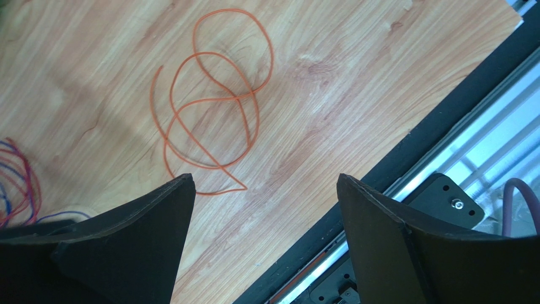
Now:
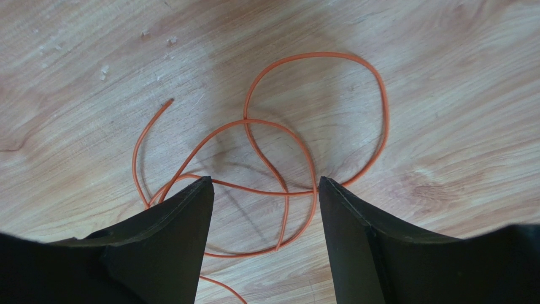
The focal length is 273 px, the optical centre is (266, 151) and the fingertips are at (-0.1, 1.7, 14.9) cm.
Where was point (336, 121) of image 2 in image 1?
[243, 45]
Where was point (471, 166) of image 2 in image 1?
[329, 43]
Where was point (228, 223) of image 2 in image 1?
[214, 138]
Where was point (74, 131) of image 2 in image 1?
[120, 102]
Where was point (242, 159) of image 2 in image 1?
[205, 88]
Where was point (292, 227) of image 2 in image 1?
[253, 127]
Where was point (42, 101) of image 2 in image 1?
[104, 91]
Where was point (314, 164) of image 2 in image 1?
[244, 75]
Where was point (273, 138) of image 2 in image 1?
[216, 68]
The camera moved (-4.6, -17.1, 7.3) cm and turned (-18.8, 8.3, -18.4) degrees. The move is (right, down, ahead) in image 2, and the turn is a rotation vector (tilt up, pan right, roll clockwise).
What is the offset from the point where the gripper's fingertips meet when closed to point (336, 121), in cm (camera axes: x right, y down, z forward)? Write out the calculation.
Same point in image 1: (243, 45)
Lens distortion: small
With the camera's turn undone = (243, 45) rotated by (18.8, -8.3, 18.4) degrees = (253, -89)
Shift in y = -89 - 121 = -210 px
Pixels from centre = -89 - 151 = -240 px
Depth = (focal length × move down - pixels from centre × move ahead) / shift = (273 × (-17.1) - (-240) × 7.3) / (-210) = (-4668.3 - (-1752)) / (-210) = -2916.3 / (-210) = 13.9 cm
Right of the camera = (x - centre x) × depth / focal length = (336 - 266) × 13.9 / 273 = 3.6 cm
Down from the camera = (y - centre y) × depth / focal length = (121 - 151) × 13.9 / 273 = -1.5 cm
Offset = (right, down, depth) - fingertips = (3.6, -1.5, 13.9) - (-0.1, 1.7, 14.9) = (3.7, -3.2, -1.0) cm
Between the fingers? no
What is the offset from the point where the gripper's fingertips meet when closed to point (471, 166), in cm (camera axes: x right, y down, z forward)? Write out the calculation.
Same point in image 1: (329, 43)
Lens distortion: small
With the camera's turn undone = (329, 43) rotated by (18.8, -8.3, 18.4) degrees = (348, -47)
Shift in y = -47 - 166 = -213 px
Pixels from centre = -47 - 151 = -198 px
Depth = (focal length × move down - pixels from centre × move ahead) / shift = (273 × (-17.1) - (-198) × 7.3) / (-213) = (-4668.3 - (-1445.4)) / (-213) = -3222.9 / (-213) = 15.1 cm
Right of the camera ≈ 11.5 cm
Down from the camera ≈ 0.9 cm
Offset = (right, down, depth) - fingertips = (11.5, 0.9, 15.1) - (-0.1, 1.7, 14.9) = (11.6, -0.8, 0.2) cm
Between the fingers? no
